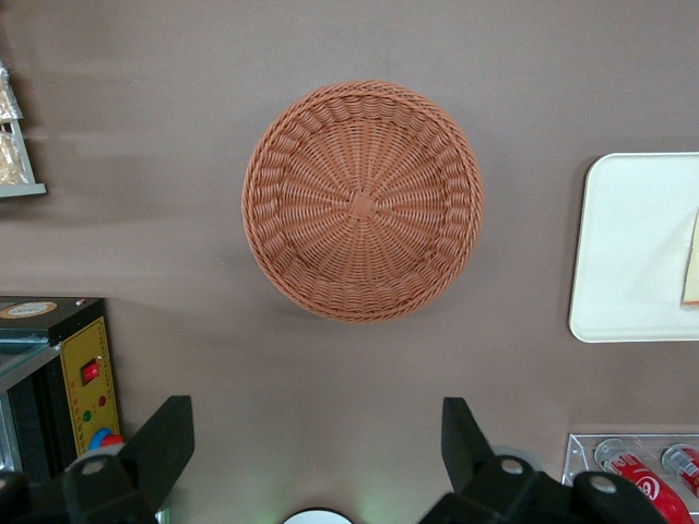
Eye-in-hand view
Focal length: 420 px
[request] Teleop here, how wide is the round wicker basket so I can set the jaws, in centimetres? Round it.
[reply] 29 cm
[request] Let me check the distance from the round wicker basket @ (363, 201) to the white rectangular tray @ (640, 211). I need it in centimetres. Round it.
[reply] 38 cm
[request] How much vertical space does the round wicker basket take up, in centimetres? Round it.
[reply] 6 cm
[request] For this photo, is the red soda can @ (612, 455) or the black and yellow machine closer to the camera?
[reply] the black and yellow machine
